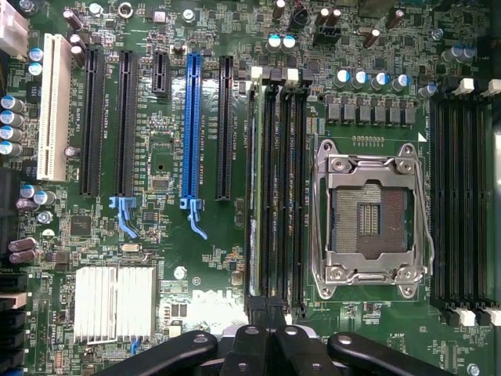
estimated depth of the point at 310,195 - 0.201m
sensor-to-white latch clips seen at 258,72 distance - 0.183m
range to the ram seen at 252,189 - 0.191m
sensor-to-open CPU socket seen at 372,212 distance - 0.202m
estimated depth of the point at 339,198 - 0.200m
true distance the open CPU socket seen at 372,212 to the white latch clips seen at 258,72 - 0.115m
